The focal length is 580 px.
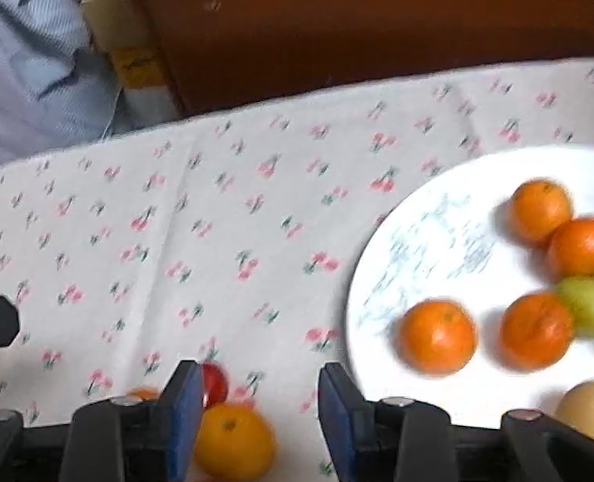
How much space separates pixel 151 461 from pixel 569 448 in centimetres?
6.9

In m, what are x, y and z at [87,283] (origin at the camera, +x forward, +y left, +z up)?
(0.335, 0.126, -0.026)

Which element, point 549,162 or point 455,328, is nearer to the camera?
point 455,328

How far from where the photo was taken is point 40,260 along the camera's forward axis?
36.2 cm

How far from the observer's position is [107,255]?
0.348 metres

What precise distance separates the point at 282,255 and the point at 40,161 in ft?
0.810

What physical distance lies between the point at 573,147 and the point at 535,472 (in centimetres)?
26.9

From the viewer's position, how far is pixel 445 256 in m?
0.278

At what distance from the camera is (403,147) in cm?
34.9

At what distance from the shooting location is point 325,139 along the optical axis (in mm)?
369

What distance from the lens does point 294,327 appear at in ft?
0.912

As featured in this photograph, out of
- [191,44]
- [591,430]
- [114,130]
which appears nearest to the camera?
[591,430]

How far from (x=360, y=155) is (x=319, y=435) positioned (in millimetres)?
180

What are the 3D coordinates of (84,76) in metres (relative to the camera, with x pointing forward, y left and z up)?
(0.656, 0.256, 0.201)

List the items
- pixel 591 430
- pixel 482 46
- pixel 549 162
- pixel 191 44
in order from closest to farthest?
pixel 591 430 < pixel 549 162 < pixel 482 46 < pixel 191 44

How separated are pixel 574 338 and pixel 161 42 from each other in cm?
38.3

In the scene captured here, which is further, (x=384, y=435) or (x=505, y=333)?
(x=505, y=333)

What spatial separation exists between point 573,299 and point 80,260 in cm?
28.3

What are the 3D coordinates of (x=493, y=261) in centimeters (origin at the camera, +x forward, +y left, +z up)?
(27.2, -9.6, -1.0)

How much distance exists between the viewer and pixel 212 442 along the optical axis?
8.57 inches

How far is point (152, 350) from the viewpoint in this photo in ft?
0.947

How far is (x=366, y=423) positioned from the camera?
4.03 inches
